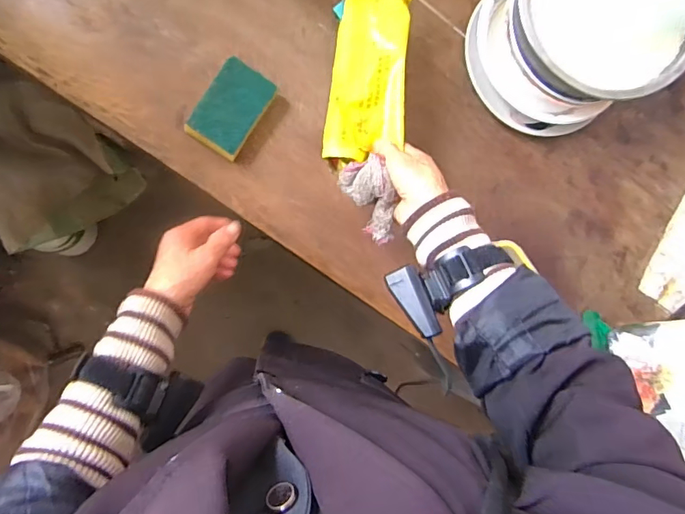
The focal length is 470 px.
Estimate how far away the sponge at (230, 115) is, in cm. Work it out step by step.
Opposite edges: (255, 70), (207, 146)
Actual span ≈ 10.7 cm
Apparent span = sqrt((255 - 207)^2 + (146 - 70)^2) = 90 px
Distance = focal length * actual span / apparent span = 470 * 10.7 / 90 = 55.9 cm
